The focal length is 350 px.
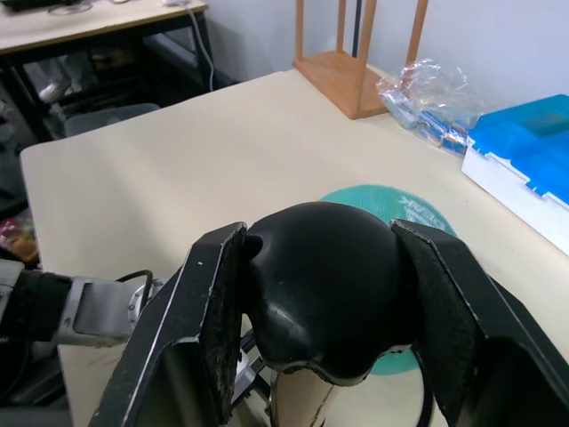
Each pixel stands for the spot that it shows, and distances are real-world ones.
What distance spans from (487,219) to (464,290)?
52.0 cm

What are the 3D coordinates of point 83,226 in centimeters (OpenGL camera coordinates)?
(-30.6, -2.3, -53.0)

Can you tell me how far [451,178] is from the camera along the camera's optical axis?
57.6 centimetres

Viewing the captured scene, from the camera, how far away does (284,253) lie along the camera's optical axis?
0.265 ft

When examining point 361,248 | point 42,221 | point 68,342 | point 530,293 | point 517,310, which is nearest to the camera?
point 517,310

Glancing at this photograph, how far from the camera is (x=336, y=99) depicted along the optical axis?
2.493 ft

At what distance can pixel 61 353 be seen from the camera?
14.91 inches

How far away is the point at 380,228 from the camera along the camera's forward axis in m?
0.089

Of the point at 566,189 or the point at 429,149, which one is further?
the point at 429,149

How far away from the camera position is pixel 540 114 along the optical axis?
53.9 centimetres

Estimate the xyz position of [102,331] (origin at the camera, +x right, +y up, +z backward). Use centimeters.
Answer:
(-16.6, -11.0, -31.8)

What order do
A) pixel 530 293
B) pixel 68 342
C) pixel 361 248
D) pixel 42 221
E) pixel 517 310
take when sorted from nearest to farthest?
pixel 517 310
pixel 361 248
pixel 68 342
pixel 530 293
pixel 42 221

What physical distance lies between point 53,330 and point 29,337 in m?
0.018

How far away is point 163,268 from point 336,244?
424mm

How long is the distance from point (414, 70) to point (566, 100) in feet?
0.855

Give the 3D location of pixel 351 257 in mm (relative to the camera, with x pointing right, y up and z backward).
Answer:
(15, -10, -78)

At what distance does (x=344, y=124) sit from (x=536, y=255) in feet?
1.338

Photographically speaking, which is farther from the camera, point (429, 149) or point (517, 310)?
point (429, 149)

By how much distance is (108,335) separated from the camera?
322mm

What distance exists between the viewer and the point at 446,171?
59.1 centimetres

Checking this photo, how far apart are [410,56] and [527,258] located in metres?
0.451

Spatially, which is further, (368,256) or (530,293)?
(530,293)

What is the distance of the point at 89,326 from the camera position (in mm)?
315
